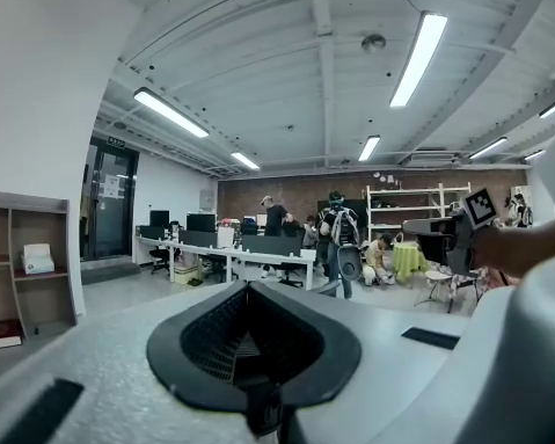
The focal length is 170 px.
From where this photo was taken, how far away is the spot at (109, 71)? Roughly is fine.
About 51 centimetres.
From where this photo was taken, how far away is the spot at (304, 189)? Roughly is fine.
About 505 centimetres.
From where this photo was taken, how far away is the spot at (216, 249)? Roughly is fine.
About 251 centimetres.
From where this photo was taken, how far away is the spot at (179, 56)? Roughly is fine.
About 111 centimetres.
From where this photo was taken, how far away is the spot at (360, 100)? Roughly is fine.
About 209 centimetres.
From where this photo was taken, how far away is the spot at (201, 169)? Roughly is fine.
About 446 centimetres.
